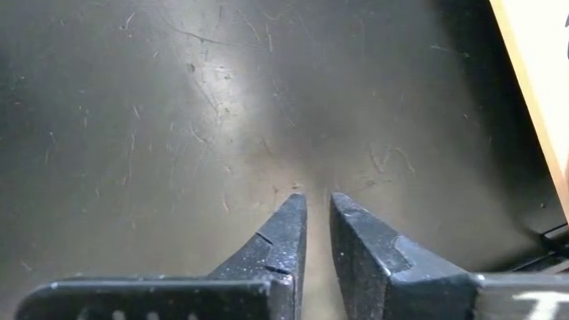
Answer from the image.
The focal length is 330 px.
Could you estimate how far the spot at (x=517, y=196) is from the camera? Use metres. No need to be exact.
Somewhere near 0.26 m.
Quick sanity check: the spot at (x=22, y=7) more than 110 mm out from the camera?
yes
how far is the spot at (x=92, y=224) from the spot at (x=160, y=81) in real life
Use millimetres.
They're about 134 mm apart.
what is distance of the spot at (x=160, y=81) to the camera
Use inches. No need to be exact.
Roughly 10 in from the viewpoint.
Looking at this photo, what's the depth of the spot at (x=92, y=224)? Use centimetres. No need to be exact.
I'd say 28 cm.
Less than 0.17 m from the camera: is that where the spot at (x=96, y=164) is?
no
